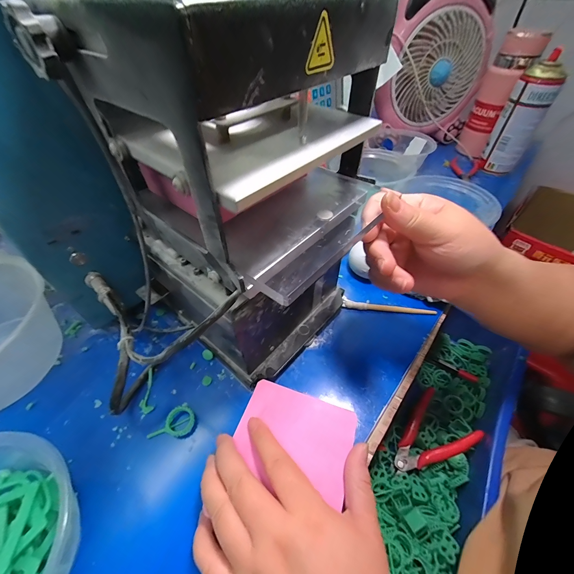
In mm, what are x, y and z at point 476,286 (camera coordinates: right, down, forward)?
(144, 0, 208)

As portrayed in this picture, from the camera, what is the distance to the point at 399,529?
292 millimetres

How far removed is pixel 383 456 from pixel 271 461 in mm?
223

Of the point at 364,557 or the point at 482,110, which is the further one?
the point at 482,110

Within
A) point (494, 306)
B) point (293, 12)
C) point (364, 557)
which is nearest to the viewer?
point (293, 12)

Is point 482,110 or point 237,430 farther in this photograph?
point 482,110

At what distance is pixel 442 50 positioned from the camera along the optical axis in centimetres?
51.0

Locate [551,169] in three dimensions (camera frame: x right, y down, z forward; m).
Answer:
(0.715, -0.318, 0.737)

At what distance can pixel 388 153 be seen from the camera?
483 mm

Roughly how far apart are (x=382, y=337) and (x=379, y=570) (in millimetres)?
192

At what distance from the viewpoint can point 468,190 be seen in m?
0.405

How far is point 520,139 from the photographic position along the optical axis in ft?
1.581

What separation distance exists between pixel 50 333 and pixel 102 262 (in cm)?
12.9

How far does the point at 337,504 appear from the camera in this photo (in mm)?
191

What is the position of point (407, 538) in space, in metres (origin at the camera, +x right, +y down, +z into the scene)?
(0.125, 0.260, 0.282)

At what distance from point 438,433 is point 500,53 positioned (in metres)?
0.651

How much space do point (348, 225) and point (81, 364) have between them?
0.310m

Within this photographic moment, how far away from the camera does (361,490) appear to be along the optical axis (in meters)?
0.188

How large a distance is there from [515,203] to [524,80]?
13.64 inches

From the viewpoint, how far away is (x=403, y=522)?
11.40 inches

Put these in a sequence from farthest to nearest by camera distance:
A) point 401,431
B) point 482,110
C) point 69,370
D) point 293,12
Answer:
1. point 482,110
2. point 401,431
3. point 69,370
4. point 293,12

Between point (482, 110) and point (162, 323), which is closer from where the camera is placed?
point (162, 323)

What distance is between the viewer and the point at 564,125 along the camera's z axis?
25.96 inches
